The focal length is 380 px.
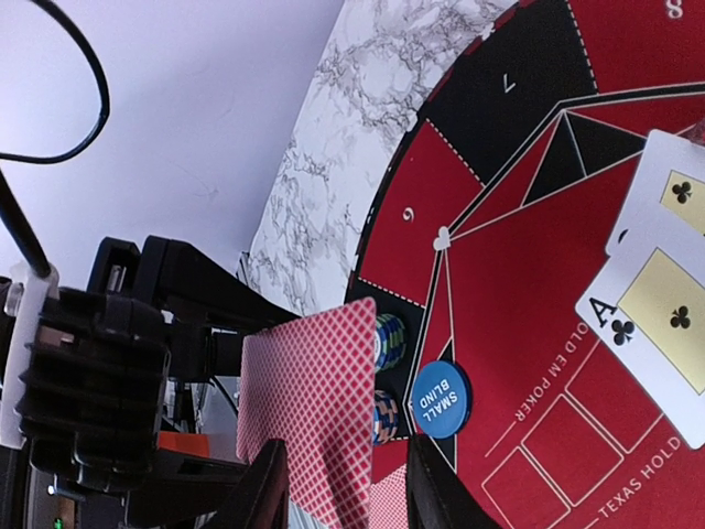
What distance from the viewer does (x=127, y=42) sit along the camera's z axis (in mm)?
420

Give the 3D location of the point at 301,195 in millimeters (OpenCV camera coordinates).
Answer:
(-53, -84, 475)

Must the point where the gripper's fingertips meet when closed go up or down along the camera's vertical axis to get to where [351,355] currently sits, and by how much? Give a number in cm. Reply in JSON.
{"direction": "up", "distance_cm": 2.8}

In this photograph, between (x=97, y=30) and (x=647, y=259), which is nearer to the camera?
(x=647, y=259)

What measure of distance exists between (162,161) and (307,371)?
0.55m

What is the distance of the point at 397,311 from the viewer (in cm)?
27.2

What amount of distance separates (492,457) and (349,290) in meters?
0.19

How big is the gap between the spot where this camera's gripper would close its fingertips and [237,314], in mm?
71

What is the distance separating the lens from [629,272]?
0.435ft

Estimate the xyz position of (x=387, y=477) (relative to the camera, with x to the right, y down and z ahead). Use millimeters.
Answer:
(32, 156, 244)

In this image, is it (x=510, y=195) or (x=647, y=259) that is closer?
(x=647, y=259)

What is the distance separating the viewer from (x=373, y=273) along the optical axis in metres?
0.30

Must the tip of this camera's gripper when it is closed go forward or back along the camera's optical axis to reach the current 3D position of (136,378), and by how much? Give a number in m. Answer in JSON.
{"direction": "back", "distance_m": 0.040}

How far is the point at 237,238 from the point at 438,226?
0.49 metres

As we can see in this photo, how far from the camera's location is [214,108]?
52.4 centimetres

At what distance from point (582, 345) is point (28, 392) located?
0.629 ft

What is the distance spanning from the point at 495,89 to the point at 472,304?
13.7 centimetres

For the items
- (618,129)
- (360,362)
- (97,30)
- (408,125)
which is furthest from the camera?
(97,30)

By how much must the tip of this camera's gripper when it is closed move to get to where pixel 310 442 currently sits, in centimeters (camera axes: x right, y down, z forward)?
(-1.1, 0.2, 1.0)

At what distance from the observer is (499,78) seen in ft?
0.70

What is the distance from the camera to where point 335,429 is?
3.68 inches

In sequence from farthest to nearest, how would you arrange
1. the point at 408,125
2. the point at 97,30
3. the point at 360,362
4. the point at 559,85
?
1. the point at 97,30
2. the point at 408,125
3. the point at 559,85
4. the point at 360,362

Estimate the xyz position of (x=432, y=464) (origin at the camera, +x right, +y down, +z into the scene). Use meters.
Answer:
(0.020, 0.045, 0.076)

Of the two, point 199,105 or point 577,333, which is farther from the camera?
point 199,105

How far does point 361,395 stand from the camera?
87mm

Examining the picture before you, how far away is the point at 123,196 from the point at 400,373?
0.54 m

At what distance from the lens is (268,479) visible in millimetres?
72
